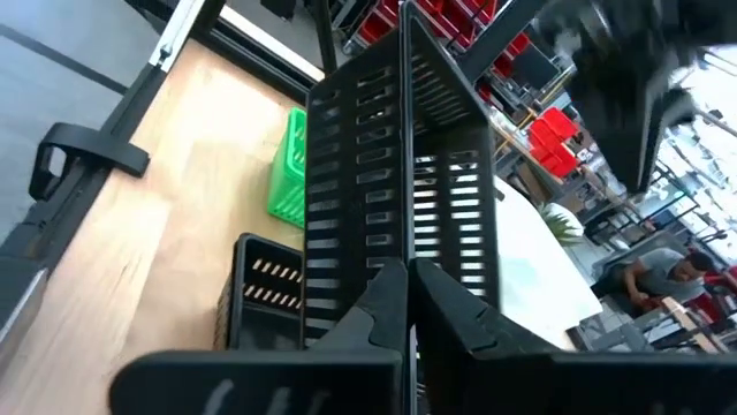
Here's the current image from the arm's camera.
**Tell me the distance from the viewpoint to point (325,229).
A. 6.1 centimetres B. 9.2 centimetres C. 20.6 centimetres D. 13.7 centimetres**
D

**Can you estimate how far point (168,120) is from point (395,137)?
A. 29.5 centimetres B. 7.4 centimetres C. 14.8 centimetres**
A

**Next: depth of point (168,120) minus depth of point (625,80).
A. 3.4 centimetres B. 2.0 centimetres C. 10.4 centimetres D. 6.0 centimetres**
C

**Need the camera-distance difference: point (97,375) minus point (397,297).
A. 1.1 centimetres B. 5.0 centimetres C. 10.6 centimetres D. 2.4 centimetres**
C

**Check if point (395,137) is closer to camera than point (419,268).
A. No B. Yes**
A

**Give me the direct distance from point (419,268) to point (325,229).
A. 5.1 centimetres B. 1.6 centimetres C. 2.4 centimetres D. 3.5 centimetres**
A

